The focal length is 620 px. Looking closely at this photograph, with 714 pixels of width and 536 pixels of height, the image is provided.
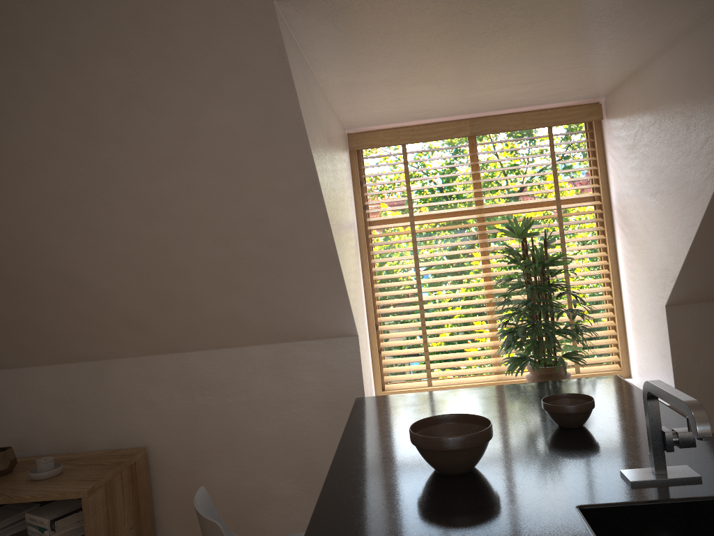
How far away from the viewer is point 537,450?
160cm

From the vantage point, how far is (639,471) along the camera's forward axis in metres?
1.37

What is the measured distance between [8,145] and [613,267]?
3.03 meters

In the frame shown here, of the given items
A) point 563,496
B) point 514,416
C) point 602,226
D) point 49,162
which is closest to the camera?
point 563,496

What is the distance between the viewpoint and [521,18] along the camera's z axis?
6.71 feet

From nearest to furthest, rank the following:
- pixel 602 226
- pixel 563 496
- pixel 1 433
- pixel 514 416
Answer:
pixel 563 496 < pixel 514 416 < pixel 1 433 < pixel 602 226

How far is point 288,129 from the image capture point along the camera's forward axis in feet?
6.71

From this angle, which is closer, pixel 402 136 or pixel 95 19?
pixel 95 19

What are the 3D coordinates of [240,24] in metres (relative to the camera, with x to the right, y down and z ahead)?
(-0.33, -0.62, 1.76)

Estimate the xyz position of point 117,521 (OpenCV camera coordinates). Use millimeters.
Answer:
(-1058, 1236, 2730)

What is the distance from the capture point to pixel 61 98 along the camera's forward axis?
1932 mm

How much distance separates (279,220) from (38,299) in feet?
3.97

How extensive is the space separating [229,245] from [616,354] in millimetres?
2341

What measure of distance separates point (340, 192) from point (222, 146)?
908mm

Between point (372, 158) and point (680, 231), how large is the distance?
5.68ft

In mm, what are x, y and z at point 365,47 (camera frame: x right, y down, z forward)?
(31, -682, 2174)

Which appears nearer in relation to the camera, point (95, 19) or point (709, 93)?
point (95, 19)

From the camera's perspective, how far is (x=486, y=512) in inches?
49.9

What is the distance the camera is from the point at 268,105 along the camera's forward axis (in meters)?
1.97

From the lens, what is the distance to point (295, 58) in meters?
1.98

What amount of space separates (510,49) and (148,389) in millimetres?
2332

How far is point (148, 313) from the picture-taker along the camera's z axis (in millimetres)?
2830

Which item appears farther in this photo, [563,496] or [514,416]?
[514,416]
